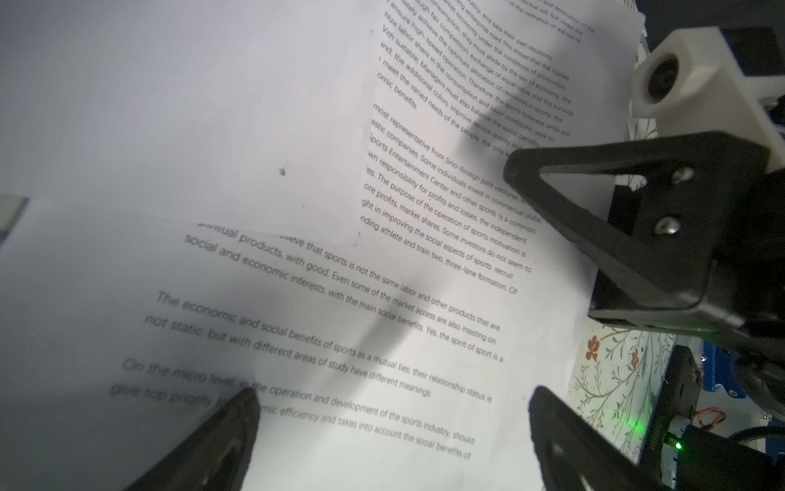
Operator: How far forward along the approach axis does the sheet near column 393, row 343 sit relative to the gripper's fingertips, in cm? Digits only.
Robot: 3.2
